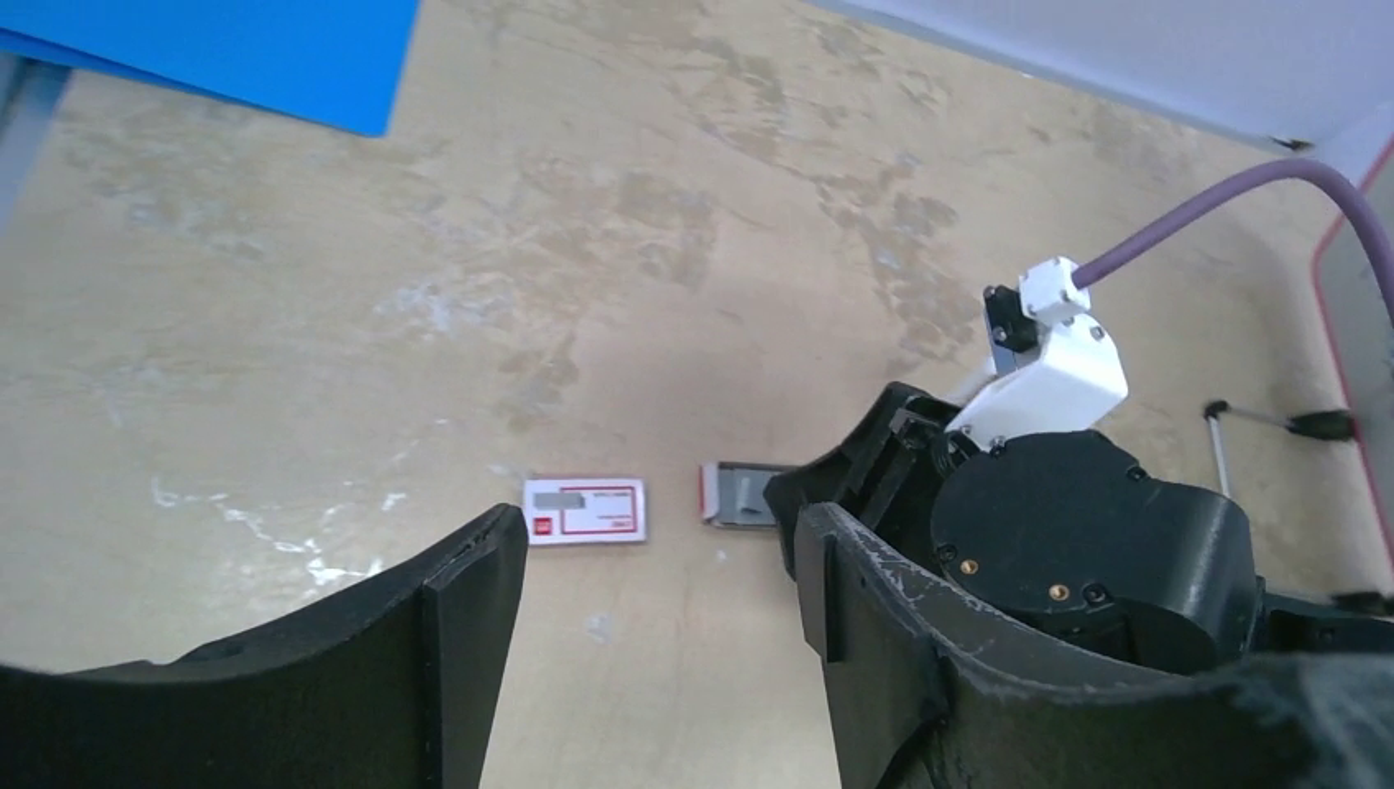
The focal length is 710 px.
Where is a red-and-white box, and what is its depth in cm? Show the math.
Location: (577, 508)
Edge pixels: (584, 479), (584, 543)
Size in the image = 543 - 479 = 64 px
Actual size ≈ 3.6 cm
Depth = focal length · actual size / size in the image = 710 · 3.6 / 64 = 39.9 cm
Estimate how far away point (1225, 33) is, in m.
0.664
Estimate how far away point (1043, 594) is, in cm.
16.3
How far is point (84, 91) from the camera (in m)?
0.406
